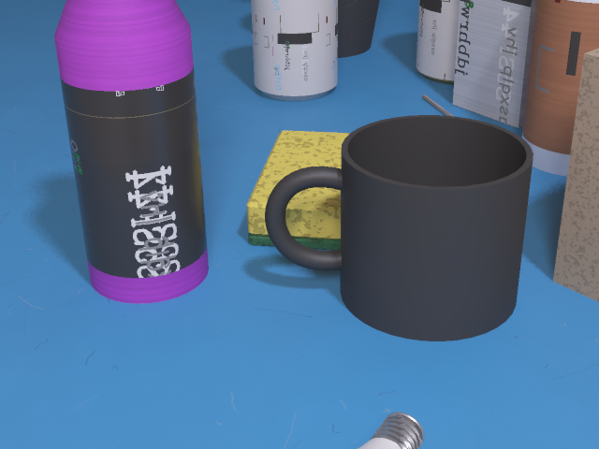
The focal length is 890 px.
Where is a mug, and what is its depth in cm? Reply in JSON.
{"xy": [421, 232], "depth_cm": 38.5}
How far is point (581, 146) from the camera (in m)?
0.42
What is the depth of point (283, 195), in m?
0.42
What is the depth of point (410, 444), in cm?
32.4
